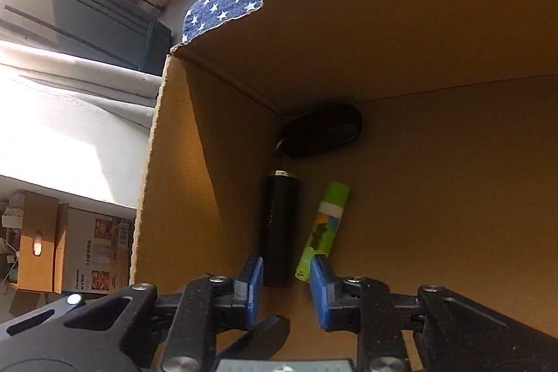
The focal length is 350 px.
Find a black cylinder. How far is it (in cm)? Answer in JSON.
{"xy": [280, 229], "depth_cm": 24.1}
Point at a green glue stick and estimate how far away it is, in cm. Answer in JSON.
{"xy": [323, 231], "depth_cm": 23.1}
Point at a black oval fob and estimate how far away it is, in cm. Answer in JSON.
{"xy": [320, 130], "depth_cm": 25.4}
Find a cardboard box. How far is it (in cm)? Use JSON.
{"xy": [419, 34], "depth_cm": 16.5}
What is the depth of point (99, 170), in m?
1.009
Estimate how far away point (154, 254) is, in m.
0.180
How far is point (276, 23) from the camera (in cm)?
17.3
